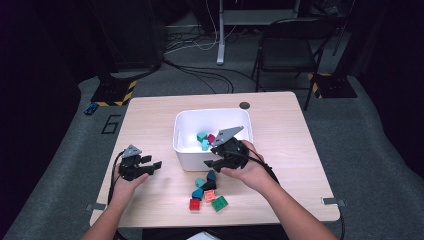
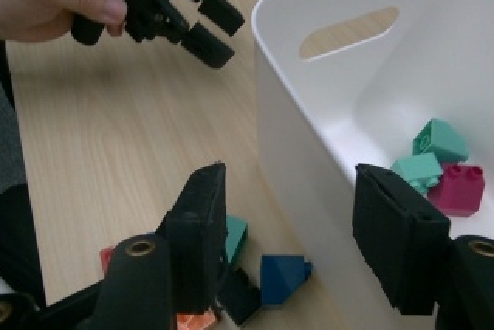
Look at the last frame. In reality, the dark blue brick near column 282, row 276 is 3.0cm wide.
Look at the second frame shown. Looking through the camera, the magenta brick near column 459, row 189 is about 25.2cm away.
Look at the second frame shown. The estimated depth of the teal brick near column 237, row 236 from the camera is 23.3cm.
